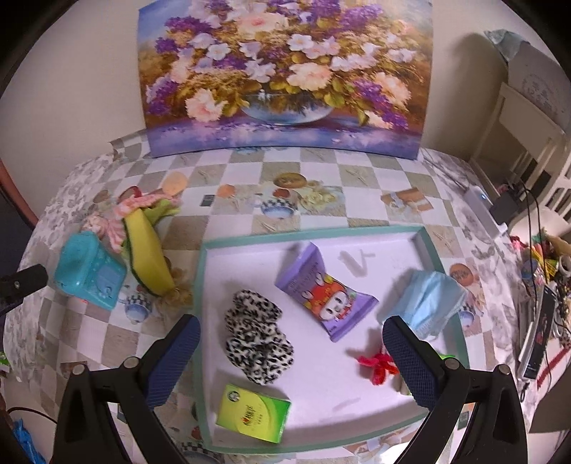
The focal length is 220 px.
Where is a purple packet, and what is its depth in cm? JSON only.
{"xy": [338, 306], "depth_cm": 20.4}
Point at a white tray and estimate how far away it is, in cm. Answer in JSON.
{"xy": [338, 408], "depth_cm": 17.9}
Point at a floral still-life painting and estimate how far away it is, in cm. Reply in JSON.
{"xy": [231, 73], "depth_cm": 29.1}
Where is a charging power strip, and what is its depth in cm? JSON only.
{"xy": [474, 195], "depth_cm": 31.1}
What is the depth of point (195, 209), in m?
0.315
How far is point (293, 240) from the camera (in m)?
0.262
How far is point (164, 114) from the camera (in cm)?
33.5
